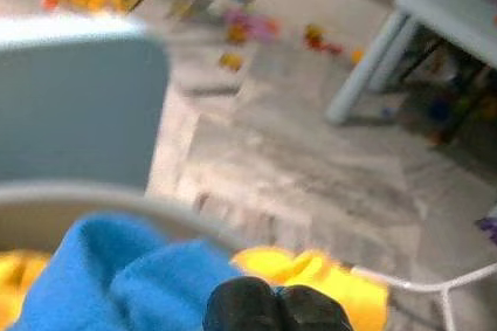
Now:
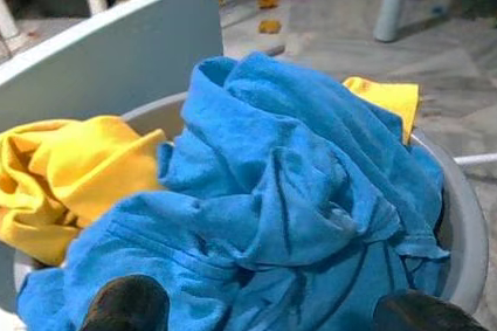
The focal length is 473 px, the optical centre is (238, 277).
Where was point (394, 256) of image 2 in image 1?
out of view
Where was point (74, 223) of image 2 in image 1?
out of view
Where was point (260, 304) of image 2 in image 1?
out of view
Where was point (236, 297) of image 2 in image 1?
out of view
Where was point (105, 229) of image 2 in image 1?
out of view
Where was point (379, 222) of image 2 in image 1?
out of view
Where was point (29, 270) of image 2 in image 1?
out of view
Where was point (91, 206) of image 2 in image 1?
out of view
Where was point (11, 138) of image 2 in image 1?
out of view
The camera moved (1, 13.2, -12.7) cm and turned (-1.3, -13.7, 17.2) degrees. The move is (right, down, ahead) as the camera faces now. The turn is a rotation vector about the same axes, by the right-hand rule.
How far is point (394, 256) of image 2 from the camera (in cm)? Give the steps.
Same point in image 1: out of view, so can't triangulate
Depth by eye ≈ 31.1 cm
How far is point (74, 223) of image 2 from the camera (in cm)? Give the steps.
Same point in image 1: out of view, so can't triangulate
Depth by eye ≈ 34.1 cm
